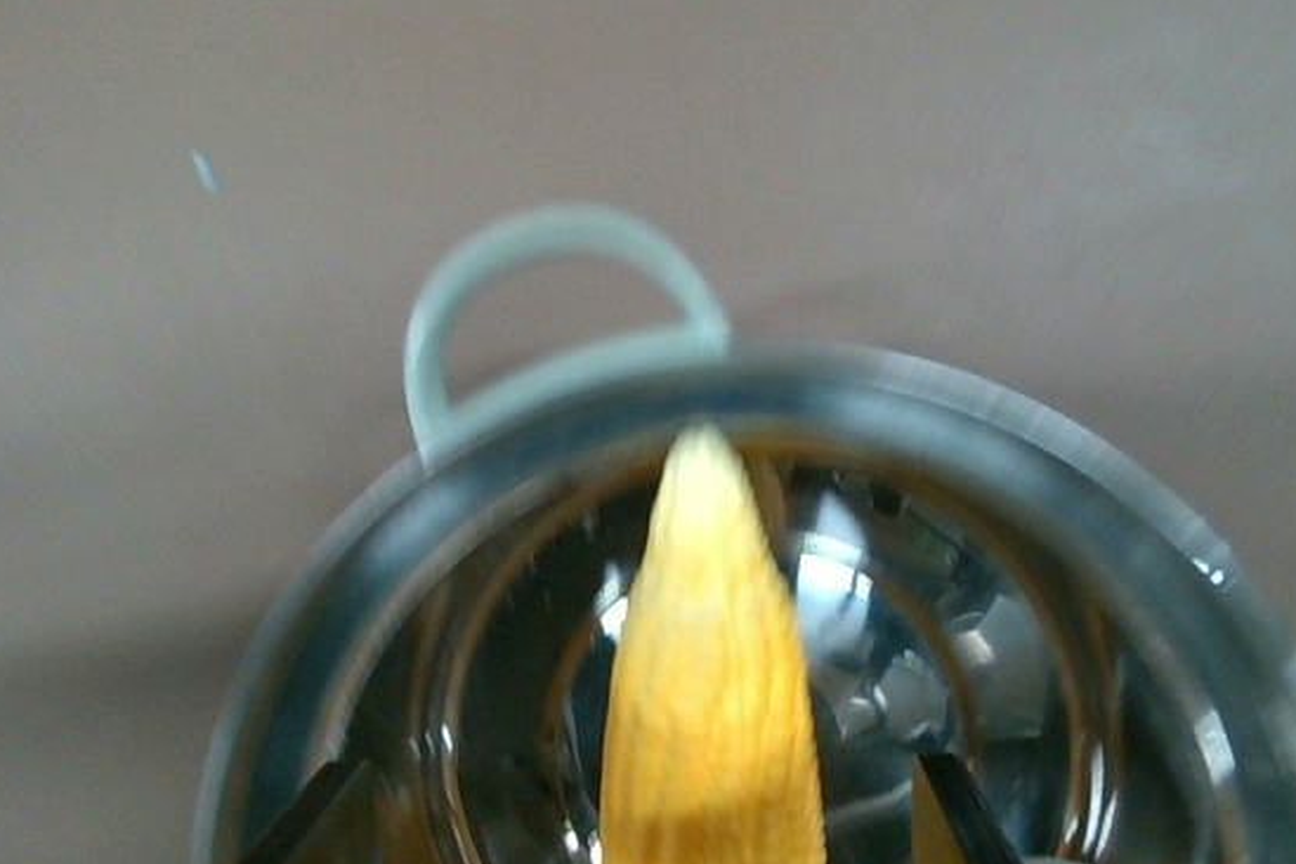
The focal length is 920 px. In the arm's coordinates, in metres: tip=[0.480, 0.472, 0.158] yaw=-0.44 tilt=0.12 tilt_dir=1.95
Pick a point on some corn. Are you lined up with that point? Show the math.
Corn: pixel (709, 742)
Going straight down, the gripper lands at: (660, 738)
Gap right in the picture ≈ 0.009 m
Gap up in the picture ≈ 0.000 m
Picture right, in the arm's axes = (cos(yaw), sin(yaw)) = (cos(-0.44), sin(-0.44)) = (0.905, -0.426)
Picture up, in the arm's axes = (-sin(yaw), cos(yaw)) = (0.426, 0.905)
Move = gap right × picture right + gap up × picture up = 0.009 × (0.905, -0.426) + 0.000 × (0.426, 0.905) = (0.008, -0.004) m
Target = tip + move = (0.480, 0.472) + (0.008, -0.004) = (0.488, 0.468) m
Length of the move = √(0.008² + (-0.004)²) = 0.009 m
Lined up (within 0.02 m)? 0.009 < 0.02, so yes
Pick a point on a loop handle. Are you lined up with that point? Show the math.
Loop handle: pixel (558, 275)
Going straight down, the gripper lands at: (660, 738)
Gap right in the picture ≈ -0.052 m
Gap up in the picture ≈ 0.110 m
Picture right, in the arm's axes = (cos(yaw), sin(yaw)) = (cos(-0.44), sin(-0.44)) = (0.905, -0.426)
Picture up, in the arm's axes = (-sin(yaw), cos(yaw)) = (0.426, 0.905)
Move = gap right × picture right + gap up × picture up = -0.052 × (0.905, -0.426) + 0.110 × (0.426, 0.905) = (0.000, 0.122) m
Target = tip + move = (0.480, 0.472) + (0.000, 0.122) = (0.480, 0.594) m
Length of the move = √(0.000² + 0.122²) = 0.122 m
Lined up (within 0.02 m)? 0.122 ≥ 0.02, so no
